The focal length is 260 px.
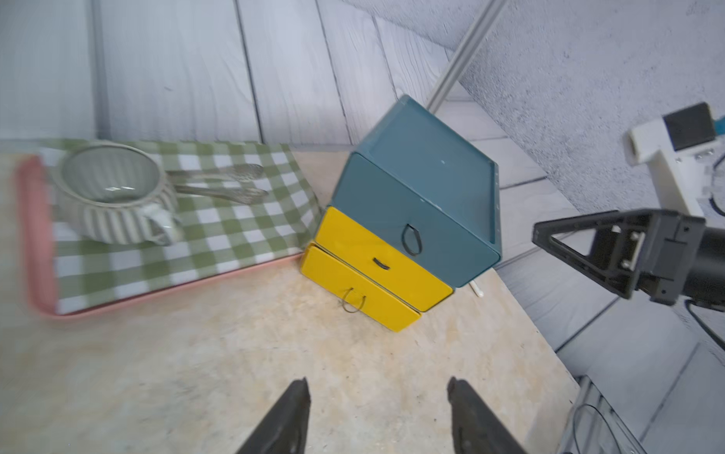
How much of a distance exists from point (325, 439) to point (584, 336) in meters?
0.602

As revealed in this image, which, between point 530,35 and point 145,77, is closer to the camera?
point 145,77

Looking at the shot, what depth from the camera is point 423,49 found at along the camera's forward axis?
720mm

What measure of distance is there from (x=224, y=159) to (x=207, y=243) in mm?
145

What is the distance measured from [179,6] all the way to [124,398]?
500mm

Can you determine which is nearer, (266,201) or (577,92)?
(266,201)

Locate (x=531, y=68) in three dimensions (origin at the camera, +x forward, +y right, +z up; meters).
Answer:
(0.599, 0.388, 0.338)

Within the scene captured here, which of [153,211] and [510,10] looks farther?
[510,10]

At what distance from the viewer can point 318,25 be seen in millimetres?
535

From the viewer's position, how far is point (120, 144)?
314 mm

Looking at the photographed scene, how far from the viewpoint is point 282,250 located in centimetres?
39.5

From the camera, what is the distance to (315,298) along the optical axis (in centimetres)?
39.3

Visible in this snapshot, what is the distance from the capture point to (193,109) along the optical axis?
454mm

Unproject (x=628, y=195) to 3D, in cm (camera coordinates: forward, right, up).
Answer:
(51.1, 53.7, 5.9)

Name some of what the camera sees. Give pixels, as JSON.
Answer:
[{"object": "tray", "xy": [39, 234]}, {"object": "striped cup", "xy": [111, 202]}]

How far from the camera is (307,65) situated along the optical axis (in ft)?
1.774

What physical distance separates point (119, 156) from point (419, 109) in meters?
0.378

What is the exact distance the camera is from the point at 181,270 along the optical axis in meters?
0.320
